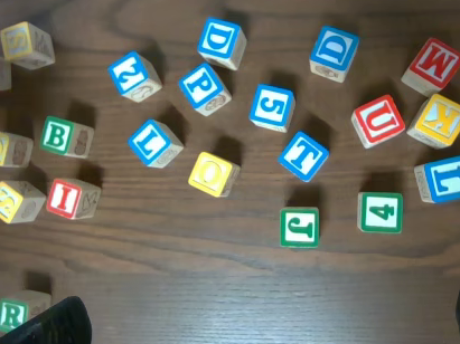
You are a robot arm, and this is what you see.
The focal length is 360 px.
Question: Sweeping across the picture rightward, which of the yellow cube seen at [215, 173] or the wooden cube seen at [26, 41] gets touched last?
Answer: The yellow cube.

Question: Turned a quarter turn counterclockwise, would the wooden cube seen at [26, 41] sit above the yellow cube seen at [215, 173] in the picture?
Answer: No.

